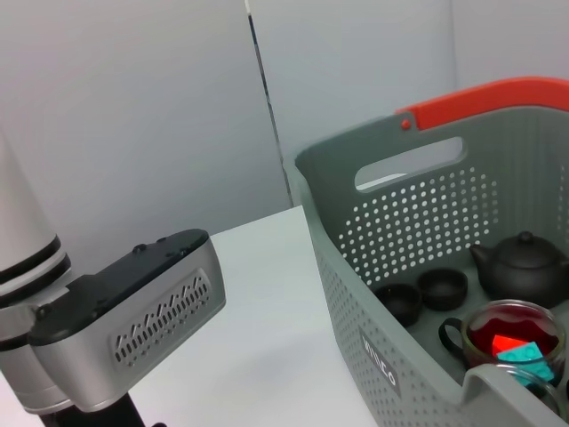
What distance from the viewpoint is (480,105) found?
1.610ft

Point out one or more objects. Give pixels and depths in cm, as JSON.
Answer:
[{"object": "teacup", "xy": [511, 336], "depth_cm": 44.9}, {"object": "bin", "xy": [373, 357], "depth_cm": 35.2}]

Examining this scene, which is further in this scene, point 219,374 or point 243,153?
point 243,153

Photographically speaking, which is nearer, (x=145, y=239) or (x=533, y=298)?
(x=533, y=298)

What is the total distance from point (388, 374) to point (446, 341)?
14.9 cm

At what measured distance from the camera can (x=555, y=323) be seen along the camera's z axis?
42.2 centimetres

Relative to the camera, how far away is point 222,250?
2.345 ft

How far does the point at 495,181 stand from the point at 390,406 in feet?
0.871

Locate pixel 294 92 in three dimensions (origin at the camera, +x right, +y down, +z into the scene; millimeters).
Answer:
(7, -183, 791)

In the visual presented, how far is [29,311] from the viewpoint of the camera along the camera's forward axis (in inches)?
10.37

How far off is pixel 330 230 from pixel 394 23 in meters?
0.417

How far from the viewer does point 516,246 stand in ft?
1.631

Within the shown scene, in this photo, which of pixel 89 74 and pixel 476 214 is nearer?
pixel 476 214

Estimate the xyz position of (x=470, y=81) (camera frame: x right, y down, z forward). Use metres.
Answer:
(0.253, -0.189, 0.760)

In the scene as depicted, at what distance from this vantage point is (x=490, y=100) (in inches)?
19.32

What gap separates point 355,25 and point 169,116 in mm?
293

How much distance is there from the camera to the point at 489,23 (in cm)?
67.7

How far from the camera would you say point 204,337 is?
22.15 inches
